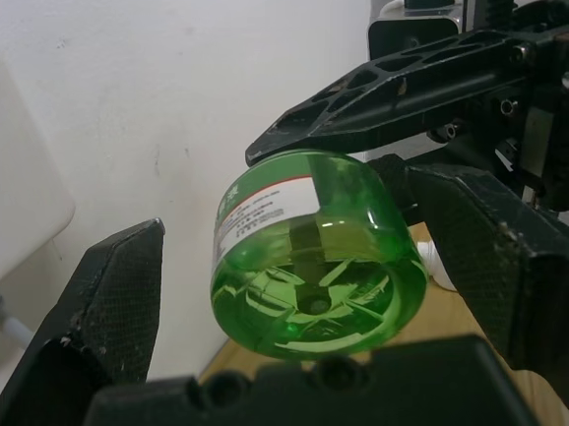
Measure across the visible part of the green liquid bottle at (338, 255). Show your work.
Real span ~ 4.8 cm
Endpoints: (214, 255), (417, 255)
Span in pixels = 417 - 214 = 203 px
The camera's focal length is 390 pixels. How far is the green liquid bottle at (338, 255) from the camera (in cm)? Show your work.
Distance from the camera = focal length * real span / span in pixels = 390 * 4.8 / 203 = 9.2 cm
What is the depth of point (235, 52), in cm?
29.7
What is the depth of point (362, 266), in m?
0.09
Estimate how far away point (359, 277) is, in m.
0.09
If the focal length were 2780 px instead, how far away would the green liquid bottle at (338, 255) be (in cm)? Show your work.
Distance from the camera = focal length * real span / span in pixels = 2780 * 4.8 / 203 = 65.7 cm
